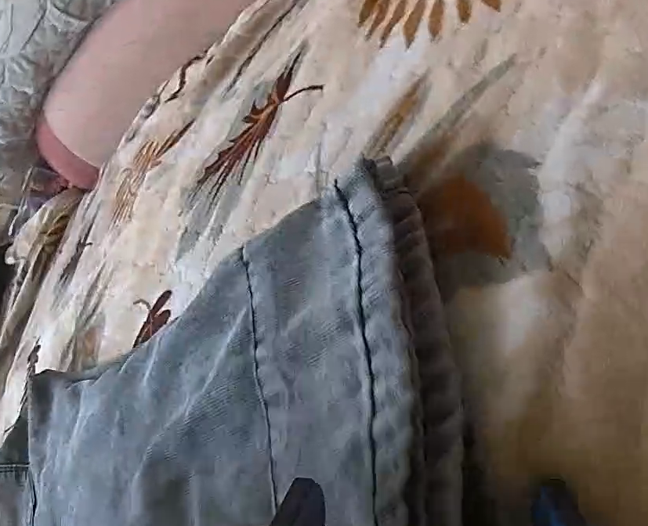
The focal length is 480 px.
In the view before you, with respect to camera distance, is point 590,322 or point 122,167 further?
point 122,167

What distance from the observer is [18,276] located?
824mm

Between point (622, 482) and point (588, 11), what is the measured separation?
0.19 metres

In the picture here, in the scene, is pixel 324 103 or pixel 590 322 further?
pixel 324 103

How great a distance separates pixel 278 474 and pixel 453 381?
0.222ft

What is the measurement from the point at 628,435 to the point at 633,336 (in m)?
0.03

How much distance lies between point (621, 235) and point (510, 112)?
74 mm

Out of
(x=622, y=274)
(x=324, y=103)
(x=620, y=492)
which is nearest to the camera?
(x=620, y=492)

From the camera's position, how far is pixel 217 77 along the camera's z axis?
0.47 metres

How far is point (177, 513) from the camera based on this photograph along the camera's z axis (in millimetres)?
184

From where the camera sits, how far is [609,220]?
11.7 cm

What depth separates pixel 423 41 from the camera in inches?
9.44

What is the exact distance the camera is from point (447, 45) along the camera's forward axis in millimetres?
222

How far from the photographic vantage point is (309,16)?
1.229 ft

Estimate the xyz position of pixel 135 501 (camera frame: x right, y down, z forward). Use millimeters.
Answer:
(-103, 115, 214)

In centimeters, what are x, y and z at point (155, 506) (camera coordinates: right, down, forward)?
(-8.6, 10.9, 19.9)

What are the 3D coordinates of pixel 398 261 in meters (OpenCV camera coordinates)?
(0.022, 0.000, 0.141)

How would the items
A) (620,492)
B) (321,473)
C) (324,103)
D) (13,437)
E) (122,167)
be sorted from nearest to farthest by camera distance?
1. (620,492)
2. (321,473)
3. (324,103)
4. (13,437)
5. (122,167)

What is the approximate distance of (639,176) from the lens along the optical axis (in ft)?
0.38

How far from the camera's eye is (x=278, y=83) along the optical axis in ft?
1.10

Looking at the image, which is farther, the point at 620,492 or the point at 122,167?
the point at 122,167

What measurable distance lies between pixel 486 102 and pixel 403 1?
0.15 meters

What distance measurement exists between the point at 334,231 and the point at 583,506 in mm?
118
